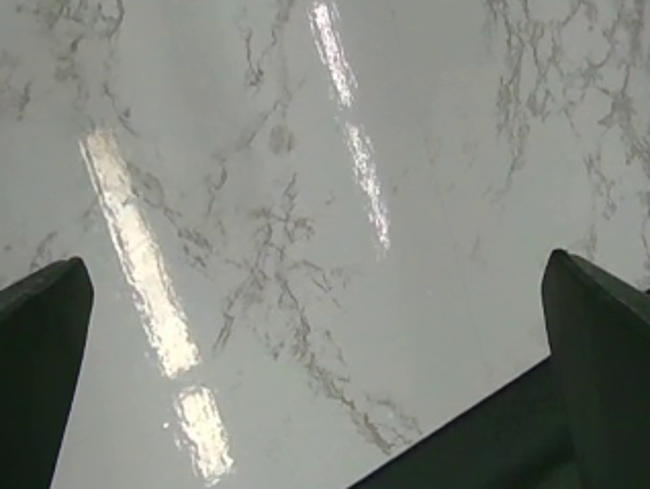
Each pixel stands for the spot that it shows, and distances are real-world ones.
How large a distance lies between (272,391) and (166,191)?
0.104m

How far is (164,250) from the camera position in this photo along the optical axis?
0.334 meters

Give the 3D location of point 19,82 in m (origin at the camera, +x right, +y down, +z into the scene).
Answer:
(-0.115, -0.061, 0.297)

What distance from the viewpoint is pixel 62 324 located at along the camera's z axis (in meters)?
0.135

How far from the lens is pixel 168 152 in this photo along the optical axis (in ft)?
1.085

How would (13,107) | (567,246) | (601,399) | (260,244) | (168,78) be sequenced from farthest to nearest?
(567,246) → (260,244) → (168,78) → (13,107) → (601,399)

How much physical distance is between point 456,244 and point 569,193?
88 mm

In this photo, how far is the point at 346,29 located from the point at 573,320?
26.5 centimetres

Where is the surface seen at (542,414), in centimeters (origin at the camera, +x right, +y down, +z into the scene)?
(12.1, 9.4, 45.7)

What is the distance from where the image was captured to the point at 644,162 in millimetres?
495

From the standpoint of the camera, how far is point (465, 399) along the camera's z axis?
430mm

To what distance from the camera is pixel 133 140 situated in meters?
0.322

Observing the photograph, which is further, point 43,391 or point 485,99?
point 485,99

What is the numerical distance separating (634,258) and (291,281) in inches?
9.58

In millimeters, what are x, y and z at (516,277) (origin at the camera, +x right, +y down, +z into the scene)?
(105, 17, 443)

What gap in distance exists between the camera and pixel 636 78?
48.6cm

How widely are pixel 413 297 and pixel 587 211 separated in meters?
0.135

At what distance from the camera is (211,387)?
1.152ft

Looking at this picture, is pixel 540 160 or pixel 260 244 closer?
pixel 260 244

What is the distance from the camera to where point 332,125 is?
0.372m

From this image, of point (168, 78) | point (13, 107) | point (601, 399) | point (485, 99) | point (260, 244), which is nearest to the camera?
point (601, 399)

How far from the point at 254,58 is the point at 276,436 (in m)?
0.170
